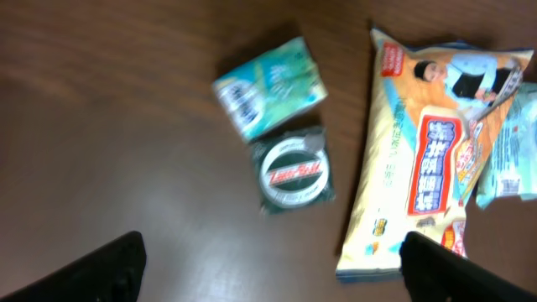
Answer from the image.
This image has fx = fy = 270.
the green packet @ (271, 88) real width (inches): 2
